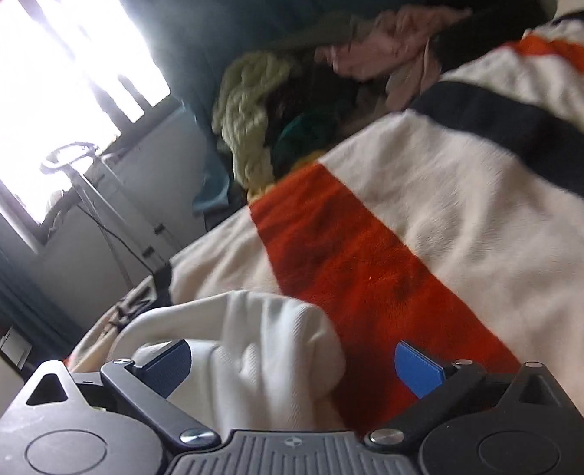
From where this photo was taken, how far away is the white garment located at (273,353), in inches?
Roughly 6.6 in
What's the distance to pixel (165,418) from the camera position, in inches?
Roughly 2.5 in
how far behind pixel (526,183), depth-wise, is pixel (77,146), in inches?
Roughly 36.5 in
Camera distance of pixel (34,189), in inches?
Roughly 51.0 in
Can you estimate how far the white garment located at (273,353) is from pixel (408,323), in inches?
Roughly 3.0 in
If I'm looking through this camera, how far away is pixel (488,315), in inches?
Roughly 5.4 in
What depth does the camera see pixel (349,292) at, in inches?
Roughly 8.0 in
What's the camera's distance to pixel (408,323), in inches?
Roughly 6.4 in
